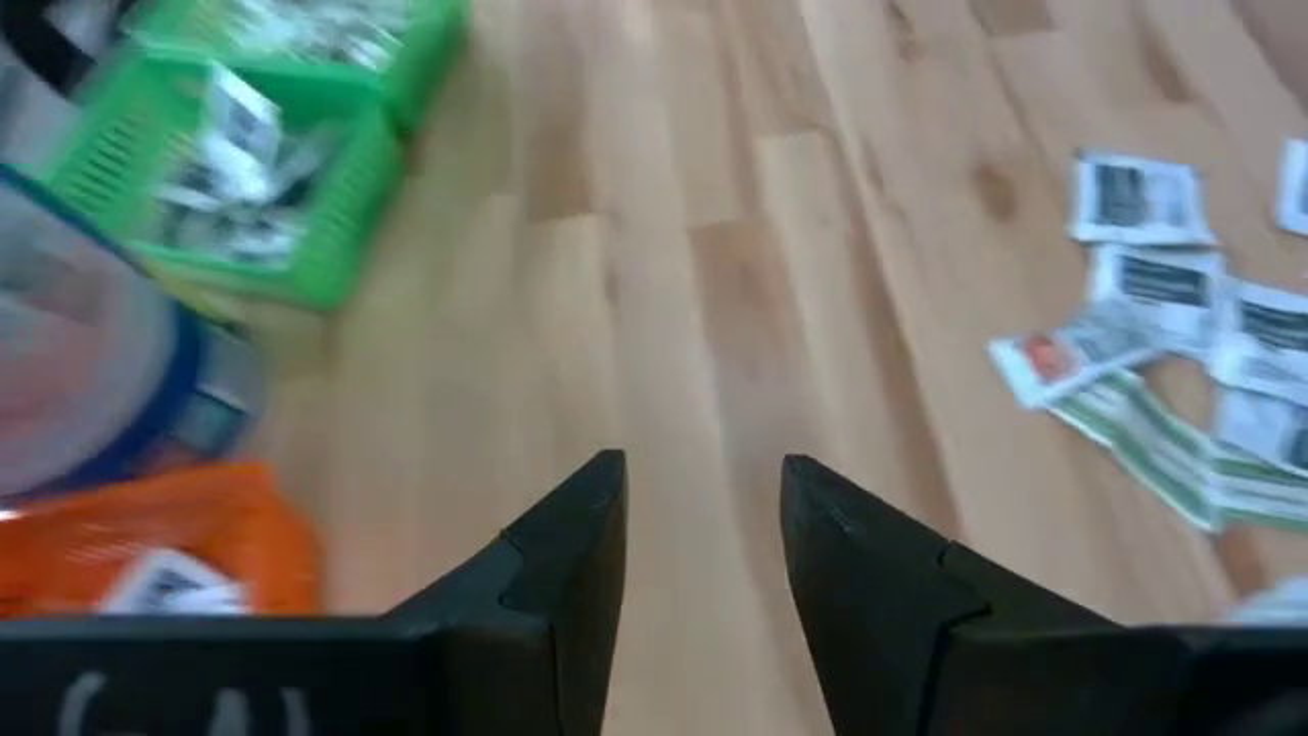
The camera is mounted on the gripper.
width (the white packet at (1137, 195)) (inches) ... 2.3
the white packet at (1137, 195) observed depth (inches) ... 12.2
